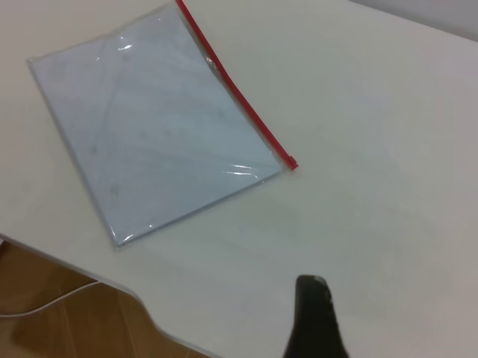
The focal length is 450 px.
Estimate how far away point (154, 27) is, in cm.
67.0
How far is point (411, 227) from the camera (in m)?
0.528
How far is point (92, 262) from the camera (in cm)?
48.0
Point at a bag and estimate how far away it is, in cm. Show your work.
Location: (157, 120)
Edge pixels: (72, 157), (232, 81)
Apparent size = sqrt((232 - 72)^2 + (157 - 81)^2) = 177 px
True size: about 23.2 cm
Depth = focal length * true size / apparent size = 450 * 23.2 / 177 = 59.0 cm
